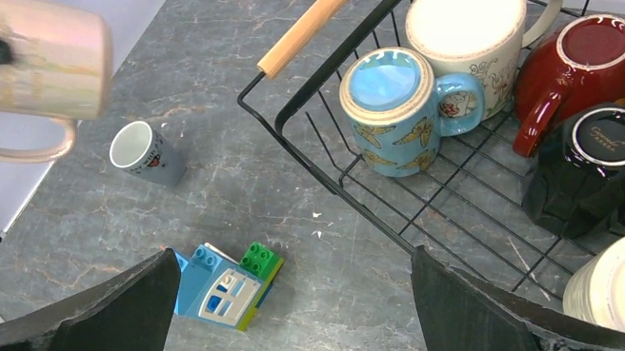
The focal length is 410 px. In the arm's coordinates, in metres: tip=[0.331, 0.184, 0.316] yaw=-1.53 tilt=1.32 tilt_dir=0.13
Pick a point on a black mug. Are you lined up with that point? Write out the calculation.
Black mug: at (593, 170)
Spot straight below the gripper: (401, 345)
Gap right in the image ≈ 0.159 m
Gap up in the image ≈ 0.098 m
Image right, in the arm's axes = (cos(yaw), sin(yaw)) = (cos(-1.53), sin(-1.53)) = (0.041, -0.999)
Image up, in the arm's axes = (-sin(yaw), cos(yaw)) = (0.999, 0.041)
Move = gap right · image right + gap up · image up = 0.159 · (0.041, -0.999) + 0.098 · (0.999, 0.041) = (0.104, -0.155) m
Target = tip + move = (0.331, 0.184) + (0.104, -0.155) = (0.435, 0.029) m
Length of the move = √(0.104² + (-0.155)²) = 0.187 m
Lined up (within 0.02 m)? 0.187 ≥ 0.02, so no
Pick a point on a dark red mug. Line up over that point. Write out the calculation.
Dark red mug: at (584, 68)
Spot straight below the gripper: (401, 345)
Gap right in the image ≈ 0.185 m
Gap up in the image ≈ 0.203 m
Image right, in the arm's axes = (cos(yaw), sin(yaw)) = (cos(-1.53), sin(-1.53)) = (0.041, -0.999)
Image up, in the arm's axes = (-sin(yaw), cos(yaw)) = (0.999, 0.041)
Move = gap right · image right + gap up · image up = 0.185 · (0.041, -0.999) + 0.203 · (0.999, 0.041) = (0.210, -0.176) m
Target = tip + move = (0.331, 0.184) + (0.210, -0.176) = (0.541, 0.008) m
Length of the move = √(0.210² + (-0.176)²) = 0.274 m
Lined up before moving (within 0.02 m)? 0.274 ≥ 0.02, so no
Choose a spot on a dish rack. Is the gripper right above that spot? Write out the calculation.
Dish rack: at (447, 208)
Spot straight below the gripper: (401, 345)
Gap right in the image ≈ 0.064 m
Gap up in the image ≈ 0.137 m
Image right, in the arm's axes = (cos(yaw), sin(yaw)) = (cos(-1.53), sin(-1.53)) = (0.041, -0.999)
Image up, in the arm's axes = (-sin(yaw), cos(yaw)) = (0.999, 0.041)
Move = gap right · image right + gap up · image up = 0.064 · (0.041, -0.999) + 0.137 · (0.999, 0.041) = (0.139, -0.058) m
Target = tip + move = (0.331, 0.184) + (0.139, -0.058) = (0.470, 0.126) m
Length of the move = √(0.139² + (-0.058)²) = 0.151 m
Lined up (within 0.02 m)? 0.151 ≥ 0.02, so no
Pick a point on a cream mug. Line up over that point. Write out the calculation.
Cream mug: at (51, 87)
Spot straight below the gripper: (401, 345)
Gap right in the image ≈ -0.197 m
Gap up in the image ≈ 0.159 m
Image right, in the arm's axes = (cos(yaw), sin(yaw)) = (cos(-1.53), sin(-1.53)) = (0.041, -0.999)
Image up, in the arm's axes = (-sin(yaw), cos(yaw)) = (0.999, 0.041)
Move = gap right · image right + gap up · image up = -0.197 · (0.041, -0.999) + 0.159 · (0.999, 0.041) = (0.151, 0.203) m
Target = tip + move = (0.331, 0.184) + (0.151, 0.203) = (0.482, 0.387) m
Length of the move = √(0.151² + 0.203²) = 0.253 m
Lined up before moving (within 0.02 m)? 0.253 ≥ 0.02, so no
